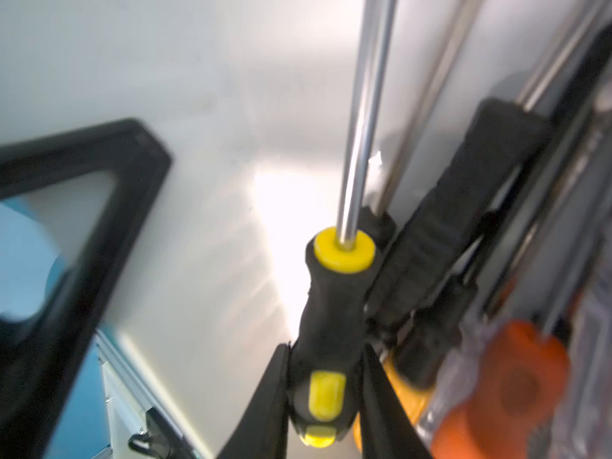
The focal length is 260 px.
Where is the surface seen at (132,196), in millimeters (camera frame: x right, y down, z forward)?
(-46, -8, 70)

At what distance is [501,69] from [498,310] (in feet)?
0.22

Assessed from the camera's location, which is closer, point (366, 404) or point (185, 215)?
point (366, 404)

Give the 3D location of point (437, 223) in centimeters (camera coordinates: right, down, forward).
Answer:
(3.6, -0.2, 7.0)

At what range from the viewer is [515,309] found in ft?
0.28

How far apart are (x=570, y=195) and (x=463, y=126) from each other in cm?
3.1

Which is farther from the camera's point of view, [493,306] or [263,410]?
[493,306]

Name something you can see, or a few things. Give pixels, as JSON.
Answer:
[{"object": "black-and-yellow screwdriver", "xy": [337, 302]}, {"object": "orange-handled driver", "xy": [512, 381]}]

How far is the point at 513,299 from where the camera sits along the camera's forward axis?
8.4 centimetres

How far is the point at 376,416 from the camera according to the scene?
61 millimetres

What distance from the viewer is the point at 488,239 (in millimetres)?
73

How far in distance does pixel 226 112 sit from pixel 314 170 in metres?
0.04

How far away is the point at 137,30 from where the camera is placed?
0.06 meters

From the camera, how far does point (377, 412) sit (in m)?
0.06

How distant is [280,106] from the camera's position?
0.09 metres

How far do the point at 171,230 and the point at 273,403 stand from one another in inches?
2.29

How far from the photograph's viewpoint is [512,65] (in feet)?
0.20
